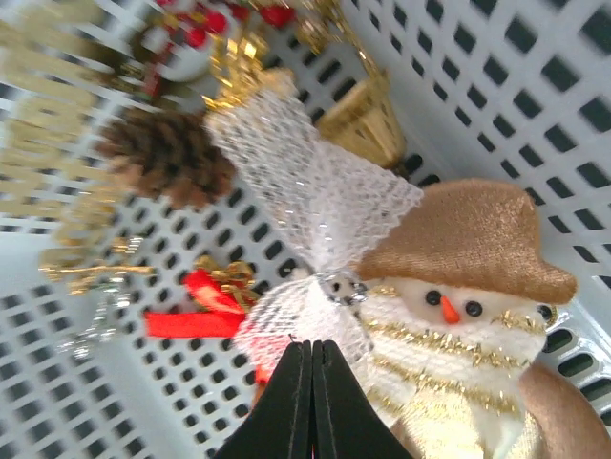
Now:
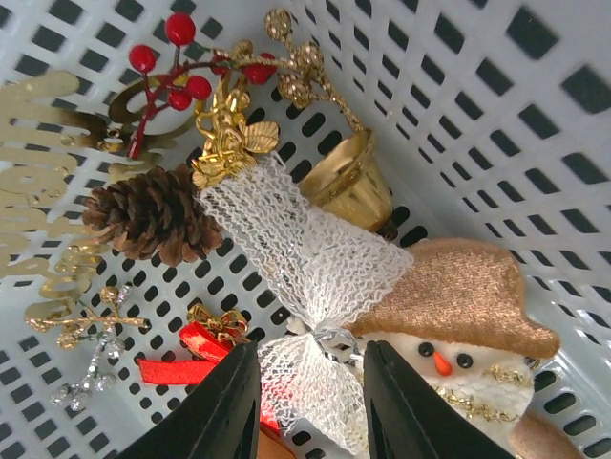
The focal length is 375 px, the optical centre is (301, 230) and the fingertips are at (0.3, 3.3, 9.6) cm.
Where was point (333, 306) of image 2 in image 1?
[339, 245]
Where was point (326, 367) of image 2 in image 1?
[328, 311]
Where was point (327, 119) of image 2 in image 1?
[343, 65]
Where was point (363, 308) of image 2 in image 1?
[369, 245]
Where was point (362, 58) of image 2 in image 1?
out of view
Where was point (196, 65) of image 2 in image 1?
[215, 3]
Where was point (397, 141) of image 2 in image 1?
[412, 80]
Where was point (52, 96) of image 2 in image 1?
[75, 24]
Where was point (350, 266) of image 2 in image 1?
[358, 198]
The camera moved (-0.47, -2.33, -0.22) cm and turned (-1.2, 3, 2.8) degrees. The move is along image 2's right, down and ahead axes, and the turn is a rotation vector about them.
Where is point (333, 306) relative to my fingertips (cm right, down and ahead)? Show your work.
In image 1: (339, 245)
Lens distortion: small
With the camera's turn undone = (339, 245) rotated by (1.2, -3, -2.8) degrees = (320, 236)
Parallax in y = 236 - 306 = -70 px
Pixels from centre = 236 - 230 = 6 px
Depth = (focal length × move down - pixels from centre × move ahead) / parallax = (375 × (-2.33) - 6 × (-0.22)) / (-70) = (-873.75 - (-1.32)) / (-70) = -872.43 / (-70) = 12.5 cm
Right of the camera = (x - centre x) × depth / focal length = (333 - 301) × 12.5 / 375 = 1.1 cm
Down from the camera = (y - centre y) × depth / focal length = (306 - 230) × 12.5 / 375 = 2.5 cm
From the fingertips = (right, down, depth) - fingertips = (1.1, 2.5, 12.5) - (0.3, 3.3, 9.6) = (0.8, -0.8, 2.9) cm
If I closed now, would that point be between the fingertips? no
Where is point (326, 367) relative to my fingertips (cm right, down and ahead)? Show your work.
In image 1: (328, 311)
Lens distortion: small
With the camera's turn undone = (328, 311) rotated by (1.2, -3, -2.8) degrees = (312, 302)
Parallax in y = 302 - 367 = -65 px
Pixels from centre = 302 - 230 = 72 px
Depth = (focal length × move down - pixels from centre × move ahead) / parallax = (375 × (-2.33) - 72 × (-0.22)) / (-65) = (-873.75 - (-15.84)) / (-65) = -857.91 / (-65) = 13.2 cm
Right of the camera = (x - centre x) × depth / focal length = (326 - 301) × 13.2 / 375 = 0.9 cm
Down from the camera = (y - centre y) × depth / focal length = (367 - 230) × 13.2 / 375 = 4.8 cm
From the fingertips = (right, down, depth) - fingertips = (0.9, 4.8, 13.2) - (0.3, 3.3, 9.6) = (0.6, 1.5, 3.6) cm
If I closed now, would that point be between the fingertips? no
